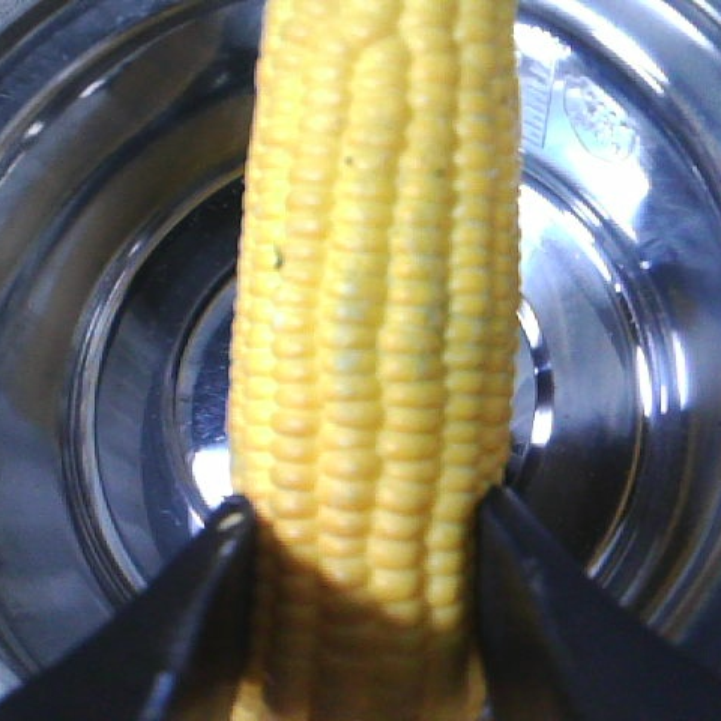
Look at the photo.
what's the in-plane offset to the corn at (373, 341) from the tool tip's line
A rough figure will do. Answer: Right 0 centimeters / up 3 centimeters
